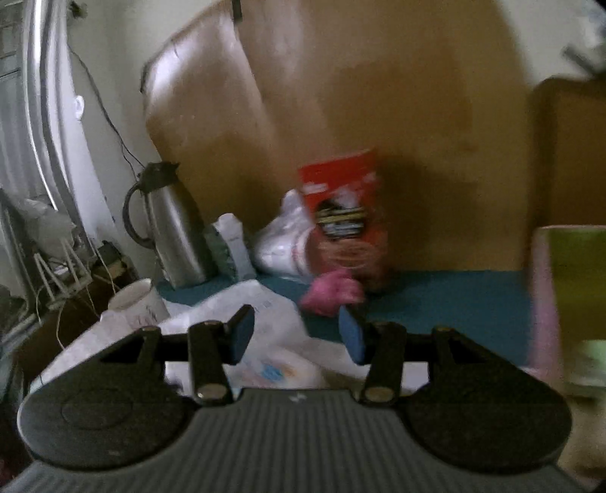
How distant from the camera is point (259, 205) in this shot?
568 millimetres

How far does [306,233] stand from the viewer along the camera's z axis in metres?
0.44

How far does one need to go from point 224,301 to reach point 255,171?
1.019ft

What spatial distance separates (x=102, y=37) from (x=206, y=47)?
0.51 metres

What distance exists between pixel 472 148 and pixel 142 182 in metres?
0.59

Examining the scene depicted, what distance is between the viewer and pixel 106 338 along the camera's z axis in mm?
433

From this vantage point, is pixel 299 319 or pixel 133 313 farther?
pixel 133 313

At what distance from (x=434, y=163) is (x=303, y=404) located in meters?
0.39

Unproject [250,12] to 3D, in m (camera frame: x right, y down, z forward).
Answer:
(-0.083, -0.408, 0.372)

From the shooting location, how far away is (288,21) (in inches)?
13.96

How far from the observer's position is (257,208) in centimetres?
57.4

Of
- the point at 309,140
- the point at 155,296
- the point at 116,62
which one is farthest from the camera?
the point at 116,62

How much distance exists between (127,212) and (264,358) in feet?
1.40

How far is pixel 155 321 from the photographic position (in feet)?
1.25

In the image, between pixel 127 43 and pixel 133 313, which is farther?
pixel 127 43

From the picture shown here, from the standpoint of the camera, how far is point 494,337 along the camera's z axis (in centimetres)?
22.9

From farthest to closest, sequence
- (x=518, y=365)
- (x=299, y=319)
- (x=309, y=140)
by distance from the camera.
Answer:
(x=309, y=140) → (x=299, y=319) → (x=518, y=365)

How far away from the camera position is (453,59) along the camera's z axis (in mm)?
271

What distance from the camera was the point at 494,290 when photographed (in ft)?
0.98

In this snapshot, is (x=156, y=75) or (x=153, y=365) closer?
(x=153, y=365)

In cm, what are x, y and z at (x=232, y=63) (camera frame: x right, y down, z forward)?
(-12.1, -33.3, 44.2)

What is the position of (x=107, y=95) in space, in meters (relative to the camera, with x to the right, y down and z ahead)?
(-0.557, -0.431, 0.608)

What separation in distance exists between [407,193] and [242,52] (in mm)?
380
